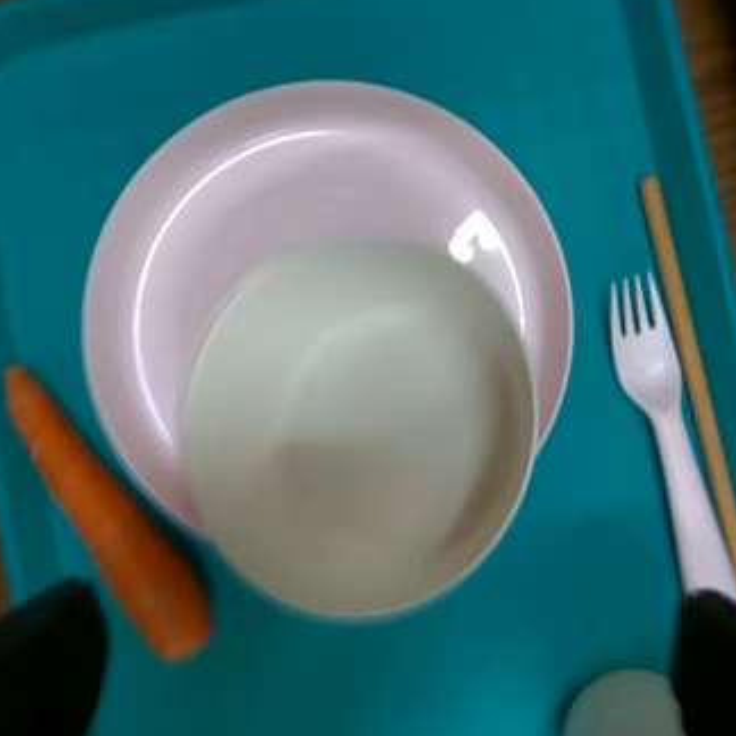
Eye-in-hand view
Measured across, the white bowl seen at (x=362, y=407) comes to 12 centimeters.
The camera sees the white bowl seen at (x=362, y=407) at a depth of 28 centimeters.
The white fork has a depth from the camera of 30 centimeters.
